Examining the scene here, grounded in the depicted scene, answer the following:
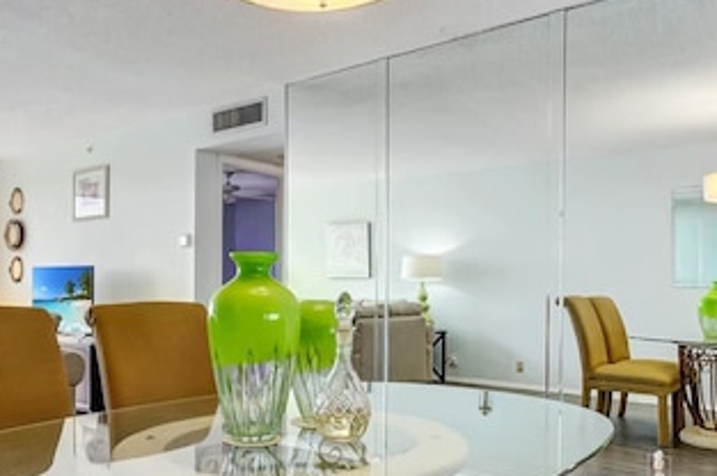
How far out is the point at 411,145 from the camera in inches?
175

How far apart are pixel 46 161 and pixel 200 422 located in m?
5.45

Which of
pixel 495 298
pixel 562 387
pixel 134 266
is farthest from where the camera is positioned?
pixel 134 266

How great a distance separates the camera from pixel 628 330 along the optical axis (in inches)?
143

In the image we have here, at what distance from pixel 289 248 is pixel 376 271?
25.9 inches

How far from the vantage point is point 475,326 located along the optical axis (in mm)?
4938

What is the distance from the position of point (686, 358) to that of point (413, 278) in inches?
69.4

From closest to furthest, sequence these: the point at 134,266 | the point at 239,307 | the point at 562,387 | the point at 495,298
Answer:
the point at 239,307 < the point at 562,387 < the point at 495,298 < the point at 134,266

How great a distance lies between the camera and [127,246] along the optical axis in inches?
222

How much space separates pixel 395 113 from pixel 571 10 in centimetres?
117

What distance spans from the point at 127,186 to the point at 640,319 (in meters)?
4.05

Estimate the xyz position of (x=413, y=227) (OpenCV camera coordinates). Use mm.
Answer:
(329, -58, 4587)

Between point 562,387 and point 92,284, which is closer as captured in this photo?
point 562,387

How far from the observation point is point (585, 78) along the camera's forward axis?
366cm

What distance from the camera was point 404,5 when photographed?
11.2 feet

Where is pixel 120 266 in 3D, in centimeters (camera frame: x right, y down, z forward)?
(-207, 25, 568)

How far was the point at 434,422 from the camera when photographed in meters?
1.97

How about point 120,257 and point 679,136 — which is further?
point 120,257

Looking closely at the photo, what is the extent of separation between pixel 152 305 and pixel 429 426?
94 centimetres

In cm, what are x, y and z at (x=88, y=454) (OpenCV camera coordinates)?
(-65, 52, 154)

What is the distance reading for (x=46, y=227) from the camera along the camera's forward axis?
6.36 meters

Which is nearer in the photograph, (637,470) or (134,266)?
(637,470)

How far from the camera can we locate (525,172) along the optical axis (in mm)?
4164
